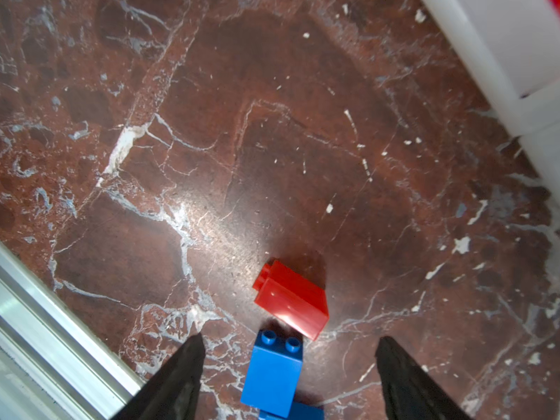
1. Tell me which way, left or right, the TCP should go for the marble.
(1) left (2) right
(1)
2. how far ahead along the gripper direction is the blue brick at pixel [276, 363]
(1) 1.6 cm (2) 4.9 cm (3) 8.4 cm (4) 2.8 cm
(4)
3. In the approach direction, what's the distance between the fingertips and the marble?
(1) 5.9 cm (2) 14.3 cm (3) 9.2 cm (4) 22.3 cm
(3)
